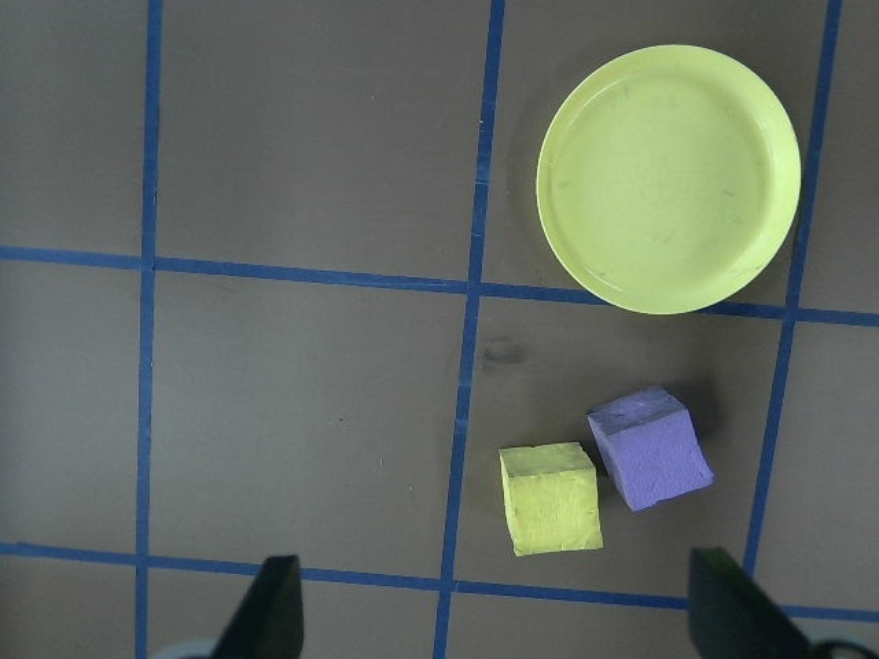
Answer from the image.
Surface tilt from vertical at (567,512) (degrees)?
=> 89
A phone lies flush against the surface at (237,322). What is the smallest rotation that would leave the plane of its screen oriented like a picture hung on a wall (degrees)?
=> 90
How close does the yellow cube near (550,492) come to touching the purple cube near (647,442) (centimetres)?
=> 0.9
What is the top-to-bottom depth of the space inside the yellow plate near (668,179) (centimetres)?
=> 1.5
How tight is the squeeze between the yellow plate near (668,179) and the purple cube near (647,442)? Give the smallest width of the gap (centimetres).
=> 5.5
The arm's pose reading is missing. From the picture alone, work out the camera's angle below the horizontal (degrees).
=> 82
